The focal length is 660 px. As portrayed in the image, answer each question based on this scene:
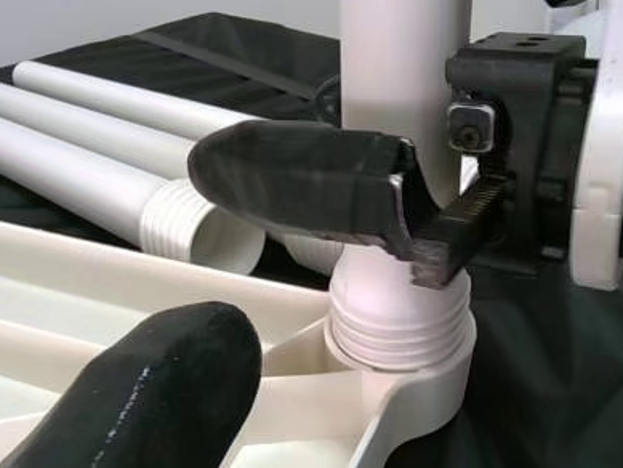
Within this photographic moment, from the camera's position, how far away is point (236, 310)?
99mm

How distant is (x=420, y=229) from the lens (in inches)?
6.18

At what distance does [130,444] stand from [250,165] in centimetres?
11.7

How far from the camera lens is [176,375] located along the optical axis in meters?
0.08

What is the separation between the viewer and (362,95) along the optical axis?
193 mm

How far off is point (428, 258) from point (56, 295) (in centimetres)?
21.9

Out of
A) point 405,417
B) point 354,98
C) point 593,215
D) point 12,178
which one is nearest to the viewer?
point 593,215

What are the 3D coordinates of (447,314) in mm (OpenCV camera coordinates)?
(50, 30, 236)

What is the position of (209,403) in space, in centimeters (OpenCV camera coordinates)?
(-1.3, 2.1, 8.3)

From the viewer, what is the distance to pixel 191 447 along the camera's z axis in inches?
3.00

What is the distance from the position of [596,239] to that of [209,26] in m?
0.74

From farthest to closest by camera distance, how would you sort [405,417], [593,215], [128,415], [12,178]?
[12,178] → [405,417] → [593,215] → [128,415]

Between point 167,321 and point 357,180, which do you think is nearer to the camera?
point 167,321

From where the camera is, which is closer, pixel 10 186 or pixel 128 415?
pixel 128 415

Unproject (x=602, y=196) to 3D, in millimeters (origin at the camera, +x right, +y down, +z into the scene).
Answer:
(68, -9, 148)

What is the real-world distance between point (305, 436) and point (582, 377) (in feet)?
0.43

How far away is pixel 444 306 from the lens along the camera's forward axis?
0.766 ft

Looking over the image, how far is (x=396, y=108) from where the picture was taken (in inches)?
7.43

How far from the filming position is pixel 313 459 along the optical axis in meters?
0.23

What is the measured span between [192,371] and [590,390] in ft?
0.80

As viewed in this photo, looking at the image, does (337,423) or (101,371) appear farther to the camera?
(337,423)

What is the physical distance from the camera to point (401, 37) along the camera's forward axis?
18.0 centimetres

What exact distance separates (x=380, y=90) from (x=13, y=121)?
0.36 metres
